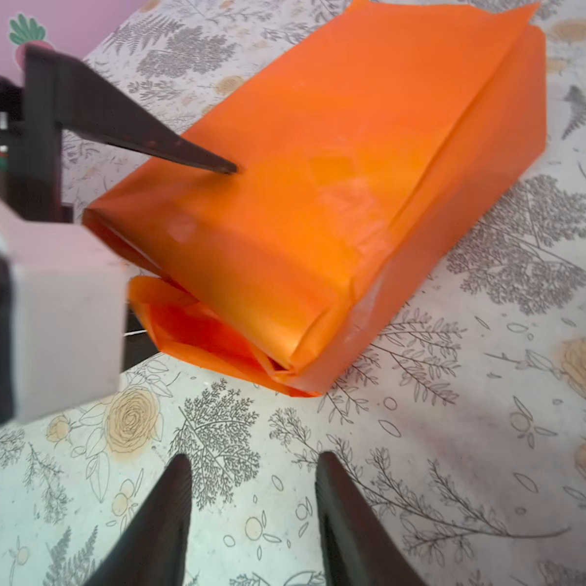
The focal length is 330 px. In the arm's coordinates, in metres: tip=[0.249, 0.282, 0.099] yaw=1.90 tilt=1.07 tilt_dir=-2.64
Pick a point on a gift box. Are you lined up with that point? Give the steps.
Gift box: pixel (384, 131)
Where the gripper would land if it went straight down: (305, 493)
Error right in the image ~ 0.061 m
Error up in the image ~ 0.129 m
Image right, in the arm's axes = (cos(yaw), sin(yaw)) = (cos(1.90), sin(1.90)) = (-0.323, 0.946)
Image up, in the arm's axes = (-sin(yaw), cos(yaw)) = (-0.946, -0.323)
Move = error right * image right + error up * image up = 0.061 * (-0.323, 0.946) + 0.129 * (-0.946, -0.323) = (-0.142, 0.016) m
Target = tip + move = (0.249, 0.282) + (-0.142, 0.016) = (0.107, 0.298) m
Distance to move = sqrt((-0.142)**2 + 0.016**2) = 0.143 m
Lined up (within 0.02 m)? 0.143 >= 0.02, so no
